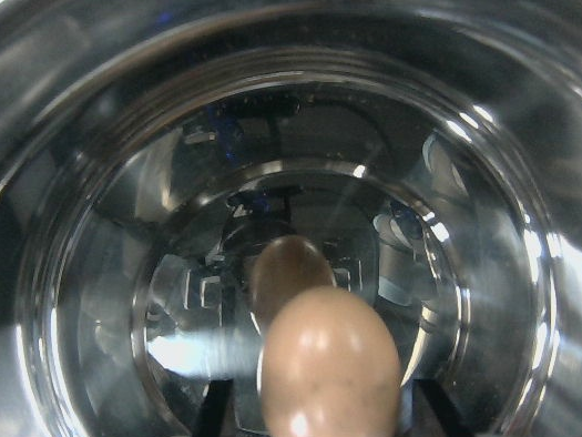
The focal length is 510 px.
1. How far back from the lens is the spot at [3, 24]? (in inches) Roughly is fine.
approximately 4 inches
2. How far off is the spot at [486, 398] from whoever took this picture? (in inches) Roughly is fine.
approximately 9 inches
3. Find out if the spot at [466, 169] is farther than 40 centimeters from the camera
nope
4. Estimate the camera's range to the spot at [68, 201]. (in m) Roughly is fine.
approximately 0.16 meters
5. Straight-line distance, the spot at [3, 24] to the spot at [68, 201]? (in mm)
approximately 79 millimeters
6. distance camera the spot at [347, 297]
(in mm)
approximately 141 millimeters
